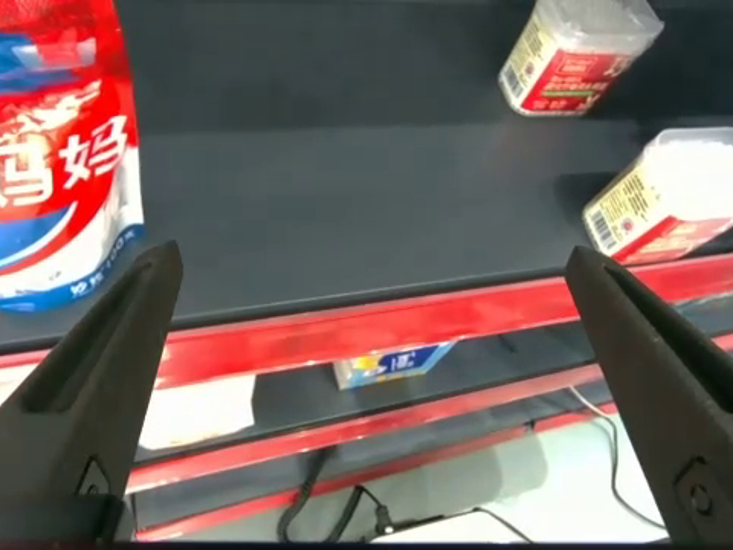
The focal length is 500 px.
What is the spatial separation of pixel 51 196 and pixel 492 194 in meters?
0.297

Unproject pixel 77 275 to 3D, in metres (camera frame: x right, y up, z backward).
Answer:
(-0.163, -0.001, -0.269)

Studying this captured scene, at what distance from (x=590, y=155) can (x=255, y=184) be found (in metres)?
0.284

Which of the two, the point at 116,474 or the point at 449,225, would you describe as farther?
the point at 449,225

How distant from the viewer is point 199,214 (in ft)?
1.082

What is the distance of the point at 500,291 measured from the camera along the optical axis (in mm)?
364

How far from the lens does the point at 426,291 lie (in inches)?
13.67

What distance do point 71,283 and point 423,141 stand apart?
0.275 metres

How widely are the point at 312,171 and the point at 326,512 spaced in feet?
3.095

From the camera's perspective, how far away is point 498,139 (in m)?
0.423

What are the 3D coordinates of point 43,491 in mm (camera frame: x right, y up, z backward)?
(-43, -29, -63)

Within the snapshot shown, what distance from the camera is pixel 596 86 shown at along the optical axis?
0.426 meters

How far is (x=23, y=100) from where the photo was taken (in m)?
0.187

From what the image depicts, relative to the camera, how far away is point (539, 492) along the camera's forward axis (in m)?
1.212

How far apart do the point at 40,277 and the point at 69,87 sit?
110 mm

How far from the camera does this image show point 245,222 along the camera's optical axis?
0.334 m

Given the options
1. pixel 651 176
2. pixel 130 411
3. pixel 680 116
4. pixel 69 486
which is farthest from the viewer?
pixel 680 116

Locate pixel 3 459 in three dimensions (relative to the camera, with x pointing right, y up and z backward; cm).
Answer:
(-5.1, -2.6, -6.6)

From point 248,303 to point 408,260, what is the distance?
0.113 m

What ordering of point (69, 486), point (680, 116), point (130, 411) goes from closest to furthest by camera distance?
point (69, 486) < point (130, 411) < point (680, 116)

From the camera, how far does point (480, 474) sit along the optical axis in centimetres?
120.0

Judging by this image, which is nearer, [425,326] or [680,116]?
[425,326]
